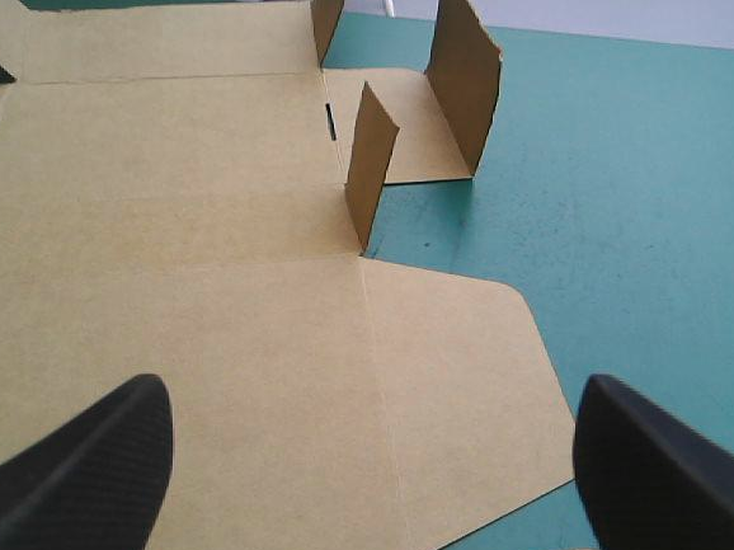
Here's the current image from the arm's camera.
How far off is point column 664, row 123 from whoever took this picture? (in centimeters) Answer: 56.8
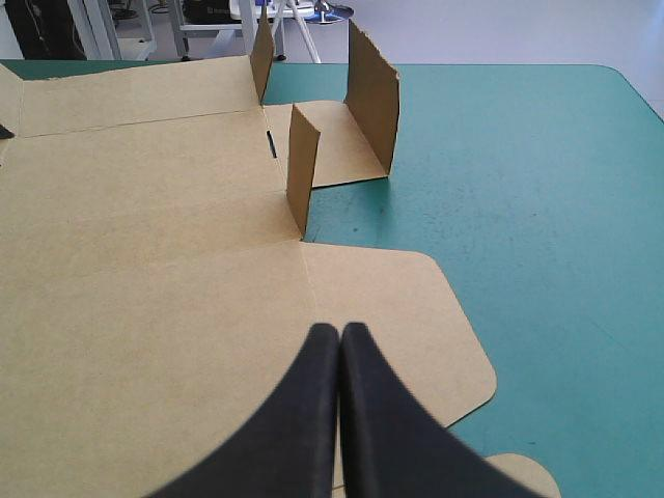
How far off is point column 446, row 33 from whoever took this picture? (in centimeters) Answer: 257.2
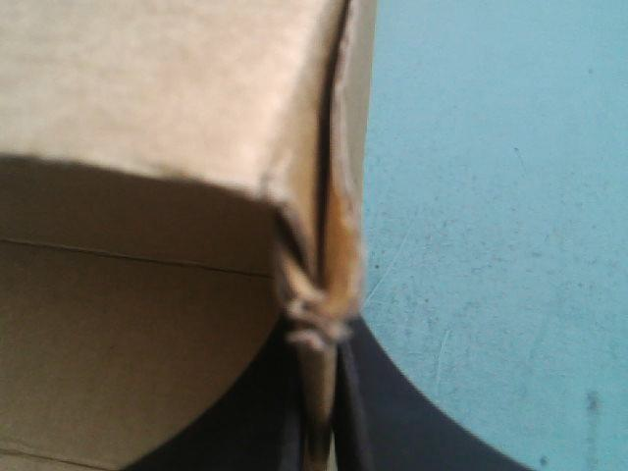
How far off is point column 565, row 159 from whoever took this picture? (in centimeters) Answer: 29.8
